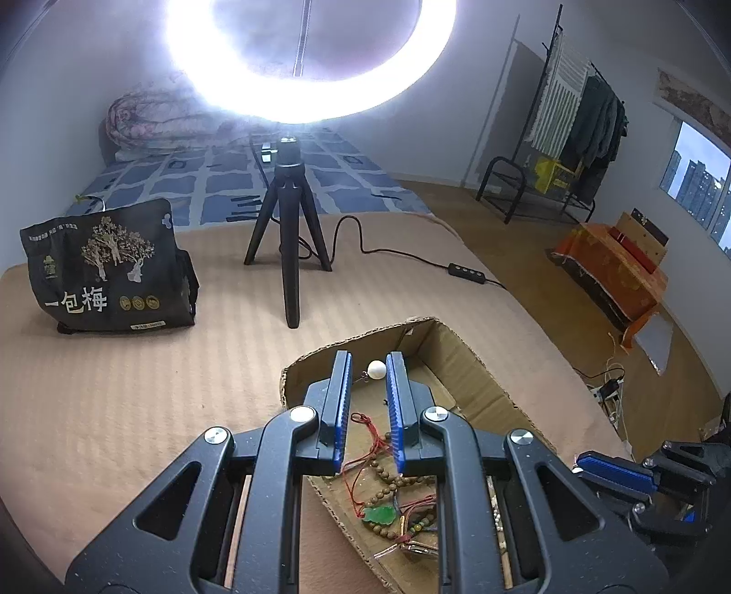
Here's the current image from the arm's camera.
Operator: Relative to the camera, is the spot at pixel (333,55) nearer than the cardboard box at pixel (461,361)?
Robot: Yes
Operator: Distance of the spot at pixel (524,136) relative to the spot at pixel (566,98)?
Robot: About 52.7 cm
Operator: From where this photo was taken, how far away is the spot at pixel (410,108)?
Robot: About 146.5 cm
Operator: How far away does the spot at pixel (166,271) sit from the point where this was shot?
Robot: About 23.0 cm
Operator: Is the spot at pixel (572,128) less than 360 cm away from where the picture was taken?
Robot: Yes
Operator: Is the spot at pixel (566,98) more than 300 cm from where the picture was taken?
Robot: No
